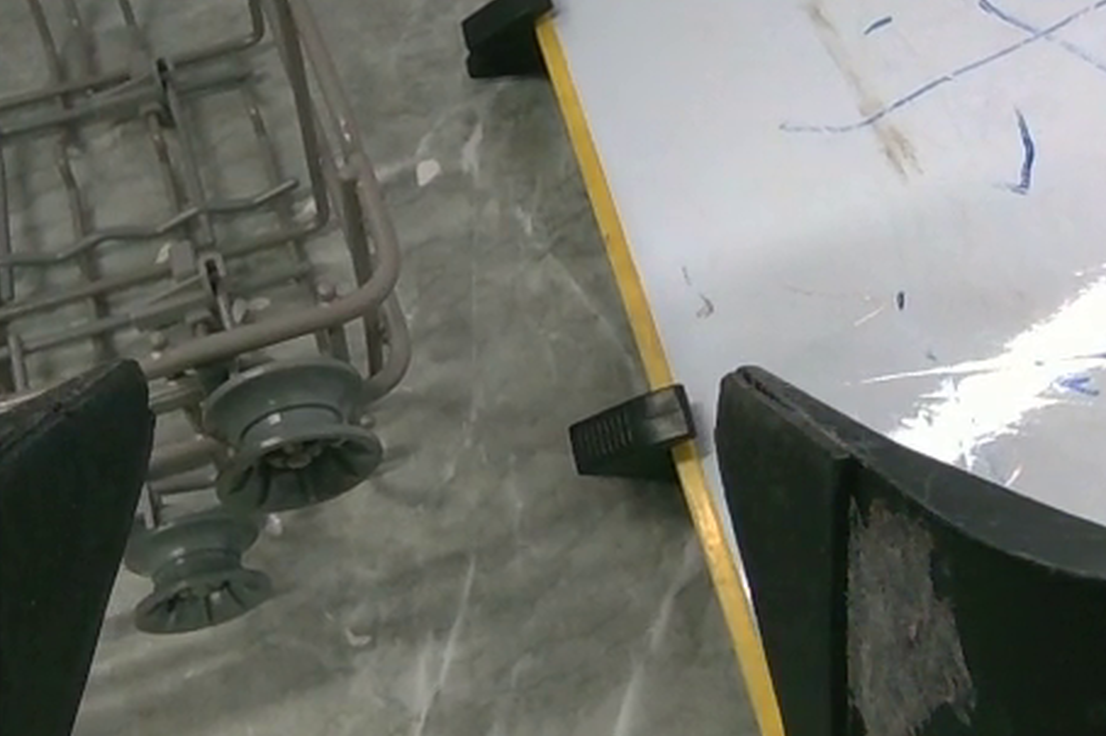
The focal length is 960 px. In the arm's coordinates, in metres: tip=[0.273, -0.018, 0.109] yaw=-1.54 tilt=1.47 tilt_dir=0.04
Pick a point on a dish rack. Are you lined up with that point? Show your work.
Dish rack: at (15, 130)
Going straight down, the gripper lands at: (459, 576)
Offset right in the picture ≈ -0.149 m
Offset up in the picture ≈ 0.144 m
Picture right, in the arm's axes = (cos(yaw), sin(yaw)) = (cos(-1.54), sin(-1.54)) = (0.031, -1.000)
Picture up, in the arm's axes = (-sin(yaw), cos(yaw)) = (1.000, 0.031)
Move = offset right × picture right + offset up × picture up = -0.149 × (0.031, -1.000) + 0.144 × (1.000, 0.031) = (0.139, 0.153) m
Target = tip + move = (0.273, -0.018) + (0.139, 0.153) = (0.412, 0.135) m
Distance to move = √(0.139² + 0.153²) = 0.207 m
Lined up (within 0.02 m)? 0.207 ≥ 0.02, so no
